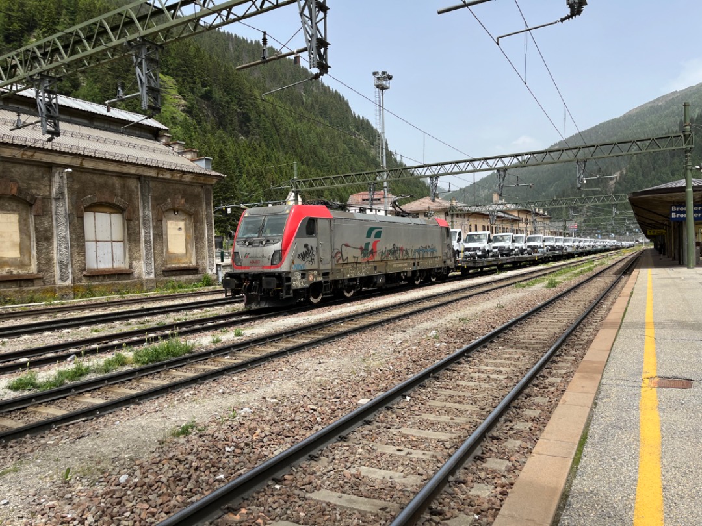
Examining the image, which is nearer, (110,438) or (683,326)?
(110,438)

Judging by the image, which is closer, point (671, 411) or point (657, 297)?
point (671, 411)

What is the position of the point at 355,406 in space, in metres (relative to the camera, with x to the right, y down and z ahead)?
(0.06, 1.64, 5.77)

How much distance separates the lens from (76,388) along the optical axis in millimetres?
6781

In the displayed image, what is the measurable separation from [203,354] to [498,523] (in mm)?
6384

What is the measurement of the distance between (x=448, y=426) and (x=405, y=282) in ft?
56.8

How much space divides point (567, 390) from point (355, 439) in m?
2.64

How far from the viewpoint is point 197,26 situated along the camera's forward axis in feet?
40.9

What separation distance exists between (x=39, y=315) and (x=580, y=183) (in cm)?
2745

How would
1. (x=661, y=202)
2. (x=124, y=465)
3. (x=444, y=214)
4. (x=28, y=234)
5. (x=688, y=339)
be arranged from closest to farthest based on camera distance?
(x=124, y=465), (x=688, y=339), (x=28, y=234), (x=661, y=202), (x=444, y=214)

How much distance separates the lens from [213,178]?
91.3 ft

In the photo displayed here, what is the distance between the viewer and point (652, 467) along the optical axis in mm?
3805

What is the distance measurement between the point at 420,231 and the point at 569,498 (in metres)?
18.7

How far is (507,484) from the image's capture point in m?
3.80

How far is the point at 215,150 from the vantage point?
256 ft

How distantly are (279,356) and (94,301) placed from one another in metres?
13.8

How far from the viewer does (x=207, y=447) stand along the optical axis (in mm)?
4727

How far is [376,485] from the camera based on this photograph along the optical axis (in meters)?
3.94

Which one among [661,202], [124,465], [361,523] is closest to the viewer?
[361,523]

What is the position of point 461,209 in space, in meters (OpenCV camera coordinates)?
(12.77, -6.18, 58.44)

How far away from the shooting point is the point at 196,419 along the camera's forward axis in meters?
5.58

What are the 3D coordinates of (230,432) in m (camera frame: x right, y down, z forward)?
(-1.21, 1.71, 5.09)
